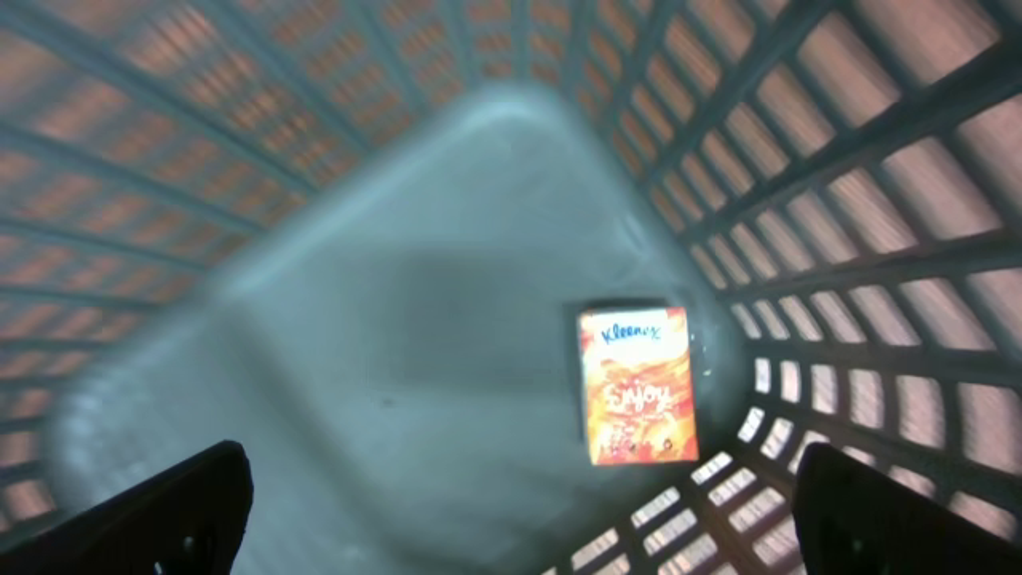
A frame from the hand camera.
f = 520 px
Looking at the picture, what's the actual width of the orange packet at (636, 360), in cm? I'd estimate 5 centimetres.
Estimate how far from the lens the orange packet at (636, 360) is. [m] Close to 0.25 metres.
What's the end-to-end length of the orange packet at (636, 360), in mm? Looks like 72 millimetres.
